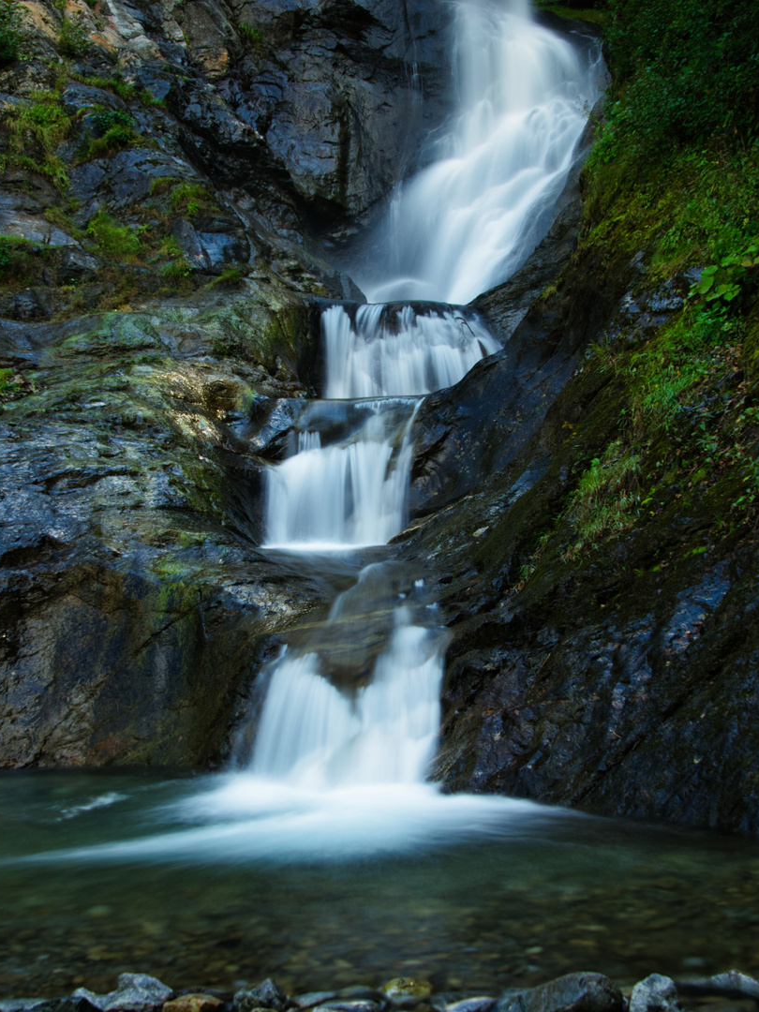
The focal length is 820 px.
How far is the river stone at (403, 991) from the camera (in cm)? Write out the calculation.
Edges: (380, 989), (431, 989)
Actual span ≈ 16.7 cm
Span in the image = 431 − 380 = 51 px
Distance = focal length × actual span ÷ span in the image = 820 × 16.7 ÷ 51 = 268.5 cm
